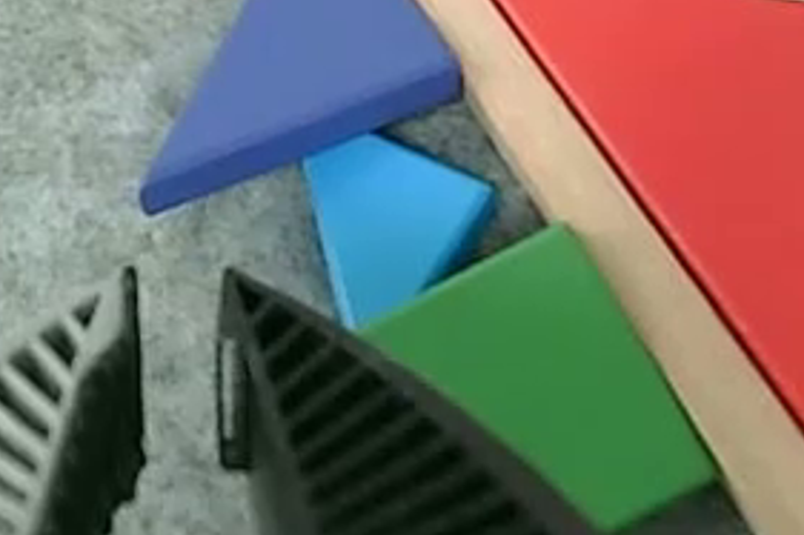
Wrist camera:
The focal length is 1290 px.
To group a napkin with the green square, which side of the photo, right or left, should it be placed on? Right
Which side edge of the image, right or left, would the green square reach first if pushed sideways along the shortest route out? Right
